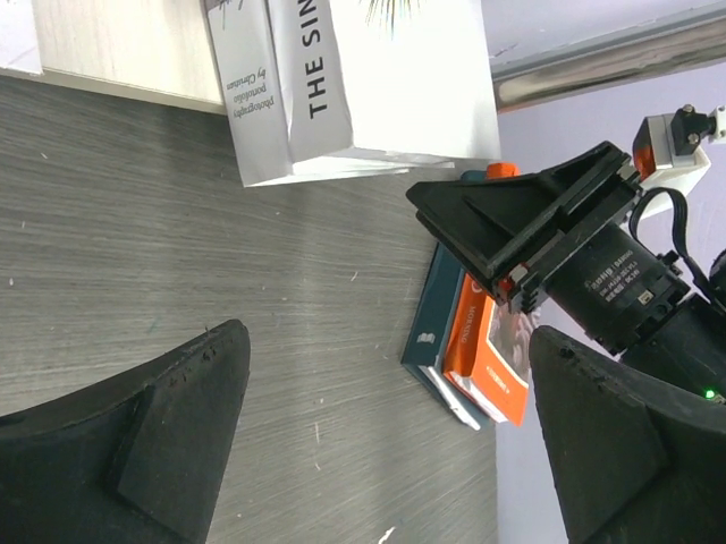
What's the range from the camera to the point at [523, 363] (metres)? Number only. 0.605
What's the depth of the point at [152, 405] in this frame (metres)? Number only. 0.092
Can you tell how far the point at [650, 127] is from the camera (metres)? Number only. 0.279
